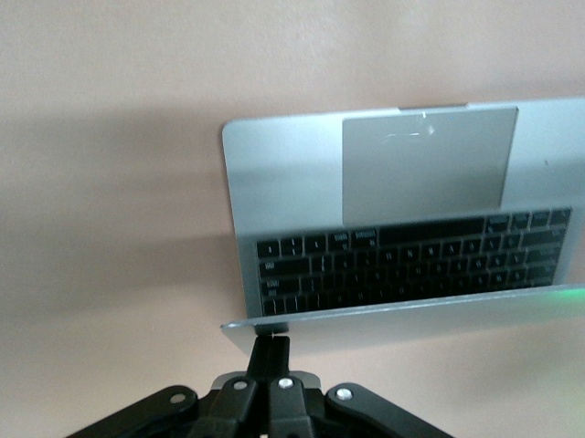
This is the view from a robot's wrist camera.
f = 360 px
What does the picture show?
An open silver laptop with black keys sits on a pale, slightly glossy surface, seen upside down with a black gripper at the bottom edge.
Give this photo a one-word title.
Laptop
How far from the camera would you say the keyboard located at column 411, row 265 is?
30.9 cm
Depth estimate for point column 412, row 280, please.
31.6 cm
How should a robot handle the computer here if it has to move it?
Close it gently, then lift by the base.
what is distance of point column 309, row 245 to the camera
28.8 cm
